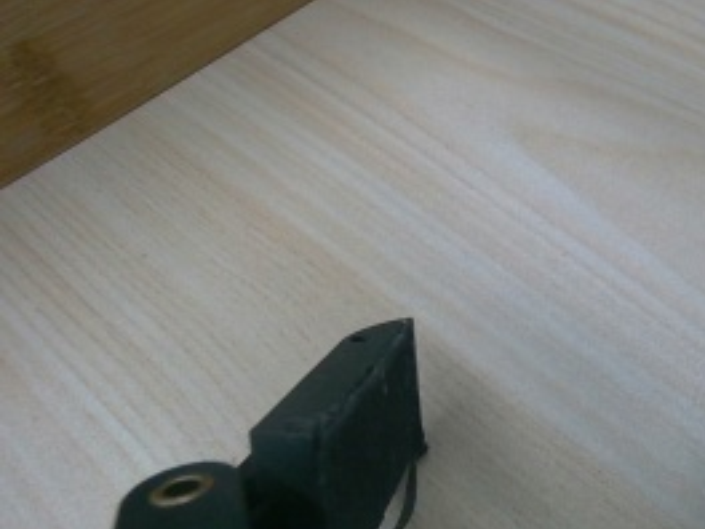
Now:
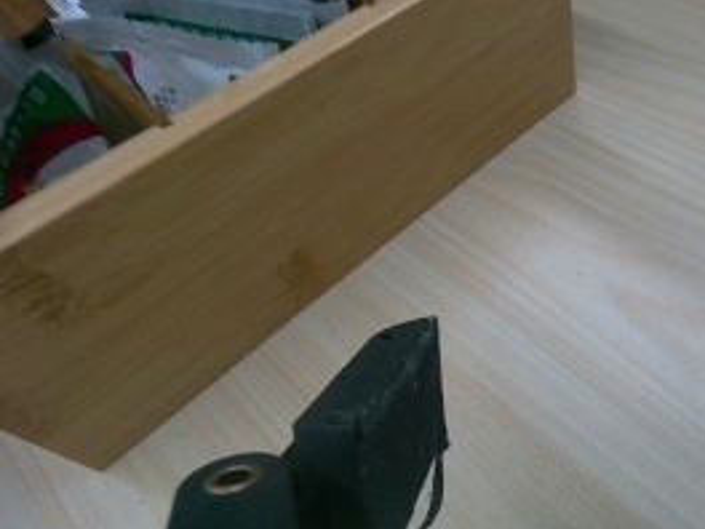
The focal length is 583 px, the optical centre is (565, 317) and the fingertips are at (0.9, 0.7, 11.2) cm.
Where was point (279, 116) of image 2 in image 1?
out of view
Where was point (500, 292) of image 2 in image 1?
[358, 128]
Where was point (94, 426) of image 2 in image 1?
out of view
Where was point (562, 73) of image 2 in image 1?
out of view
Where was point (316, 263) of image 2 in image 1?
[69, 72]
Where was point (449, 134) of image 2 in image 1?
out of view
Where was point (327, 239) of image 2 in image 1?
[81, 36]
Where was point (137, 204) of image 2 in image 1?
out of view
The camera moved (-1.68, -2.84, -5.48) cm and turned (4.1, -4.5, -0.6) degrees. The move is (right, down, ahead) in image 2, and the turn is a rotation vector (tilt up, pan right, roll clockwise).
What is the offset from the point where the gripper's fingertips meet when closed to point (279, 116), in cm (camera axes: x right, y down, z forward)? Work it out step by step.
In image 1: out of view, so can't triangulate
Depth ≈ 16.2 cm
Right of the camera = (x - centre x) * depth / focal length = (279 - 565) * 16.2 / 583 = -7.9 cm
Down from the camera = (y - centre y) * depth / focal length = (116 - 317) * 16.2 / 583 = -5.6 cm
From the fingertips = (right, down, depth) - fingertips = (-7.9, -5.6, 16.2) - (0.9, 0.7, 11.2) = (-8.8, -6.3, 5.0) cm
Between the fingers? no
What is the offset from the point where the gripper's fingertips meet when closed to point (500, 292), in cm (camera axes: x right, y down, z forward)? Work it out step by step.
In image 1: (358, 128)
Lens distortion: small
With the camera's turn undone = (358, 128) rotated by (-4.1, 4.5, 0.6) degrees = (414, 175)
Disparity in y = 175 - 292 = -117 px
Pixels from centre = 175 - 317 = -142 px
Depth = (focal length * move down - pixels from centre * move ahead) / disparity = (583 * (-2.84) - (-142) * (-5.48)) / (-117) = (-1655.72 - 778.16) / (-117) = -2433.88 / (-117) = 20.8 cm
Right of the camera = (x - centre x) * depth / focal length = (500 - 565) * 20.8 / 583 = -2.3 cm
Down from the camera = (y - centre y) * depth / focal length = (292 - 317) * 20.8 / 583 = -0.9 cm
From the fingertips = (right, down, depth) - fingertips = (-2.3, -0.9, 20.8) - (0.9, 0.7, 11.2) = (-3.2, -1.6, 9.6) cm
Between the fingers? no
